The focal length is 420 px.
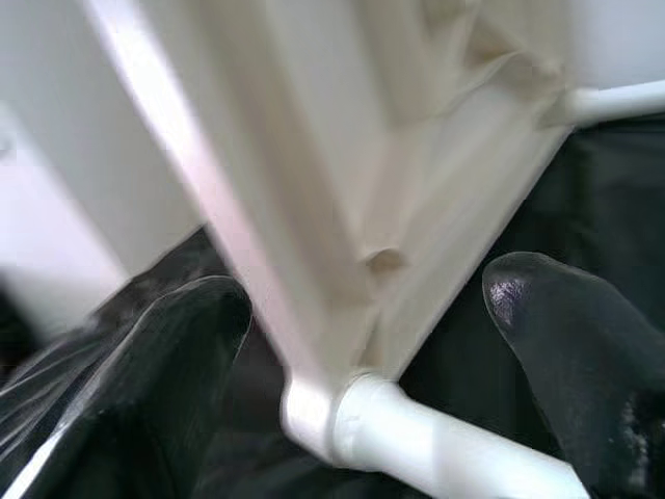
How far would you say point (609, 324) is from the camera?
0.212 ft

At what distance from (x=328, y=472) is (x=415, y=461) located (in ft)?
0.248

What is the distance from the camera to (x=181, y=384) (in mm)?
68

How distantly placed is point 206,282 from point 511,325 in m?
0.067

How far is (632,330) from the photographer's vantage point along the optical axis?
63 mm

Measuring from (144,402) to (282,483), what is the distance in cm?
23.9

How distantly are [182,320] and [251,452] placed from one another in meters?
0.262

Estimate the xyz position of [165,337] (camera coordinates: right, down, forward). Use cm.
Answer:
(-2.7, 1.5, 6.8)

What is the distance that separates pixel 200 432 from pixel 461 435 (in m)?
0.167

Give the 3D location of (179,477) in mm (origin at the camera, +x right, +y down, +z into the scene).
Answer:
(-24, 37, 65)

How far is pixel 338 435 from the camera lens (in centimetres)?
22.3

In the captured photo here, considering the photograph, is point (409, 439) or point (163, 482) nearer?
point (163, 482)

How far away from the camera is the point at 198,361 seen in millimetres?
73

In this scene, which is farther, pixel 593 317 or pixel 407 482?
pixel 407 482

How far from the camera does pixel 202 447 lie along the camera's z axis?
7.3 cm

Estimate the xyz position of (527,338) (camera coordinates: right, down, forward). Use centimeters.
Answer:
(3.9, 1.9, 8.5)

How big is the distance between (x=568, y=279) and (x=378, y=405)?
16.4 cm

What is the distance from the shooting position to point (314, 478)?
10.06 inches

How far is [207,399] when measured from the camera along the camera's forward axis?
0.076m

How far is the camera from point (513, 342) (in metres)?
0.090
